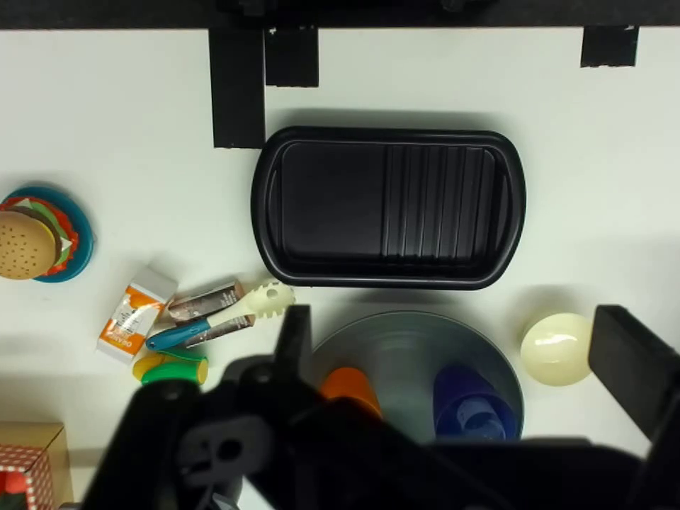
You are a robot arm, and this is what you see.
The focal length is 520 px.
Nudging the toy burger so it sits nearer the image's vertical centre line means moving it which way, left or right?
right
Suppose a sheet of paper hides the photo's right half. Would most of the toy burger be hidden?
no
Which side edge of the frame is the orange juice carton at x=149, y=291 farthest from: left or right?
right
